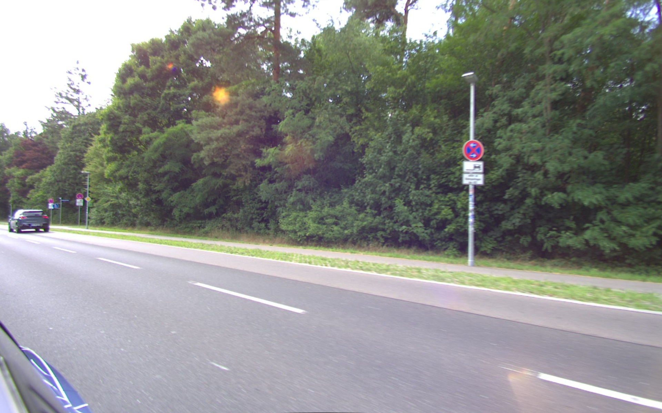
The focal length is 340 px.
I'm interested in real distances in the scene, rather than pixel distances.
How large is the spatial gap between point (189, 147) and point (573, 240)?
2578 centimetres

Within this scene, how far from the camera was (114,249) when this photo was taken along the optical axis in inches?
542

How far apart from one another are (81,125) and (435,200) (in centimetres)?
5056

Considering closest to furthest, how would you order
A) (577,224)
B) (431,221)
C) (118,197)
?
1. (577,224)
2. (431,221)
3. (118,197)

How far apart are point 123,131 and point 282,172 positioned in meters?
16.0

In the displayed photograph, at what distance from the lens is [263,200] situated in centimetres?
2029

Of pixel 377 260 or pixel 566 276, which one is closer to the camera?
pixel 566 276

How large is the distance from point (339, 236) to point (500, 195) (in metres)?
6.62

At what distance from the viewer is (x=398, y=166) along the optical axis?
1438 cm

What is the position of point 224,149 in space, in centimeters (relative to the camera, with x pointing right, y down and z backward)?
(-616, -332, -2097)

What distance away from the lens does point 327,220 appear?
51.0ft

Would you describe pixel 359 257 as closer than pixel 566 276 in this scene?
No

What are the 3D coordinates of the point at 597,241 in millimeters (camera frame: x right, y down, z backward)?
(7923, 1033, -10023)

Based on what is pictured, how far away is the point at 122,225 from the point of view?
111 feet

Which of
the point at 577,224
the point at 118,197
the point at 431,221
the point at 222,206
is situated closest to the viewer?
the point at 577,224

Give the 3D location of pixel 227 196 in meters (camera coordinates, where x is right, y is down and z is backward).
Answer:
(-6.52, -0.60, -22.73)

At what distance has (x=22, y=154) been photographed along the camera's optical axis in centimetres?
6006

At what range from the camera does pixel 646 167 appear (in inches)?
437

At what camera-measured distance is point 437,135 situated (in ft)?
46.1

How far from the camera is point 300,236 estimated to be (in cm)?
1648

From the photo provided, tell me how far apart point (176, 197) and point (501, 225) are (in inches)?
818

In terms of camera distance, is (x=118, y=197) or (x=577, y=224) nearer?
(x=577, y=224)

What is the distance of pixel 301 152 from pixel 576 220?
11453 mm
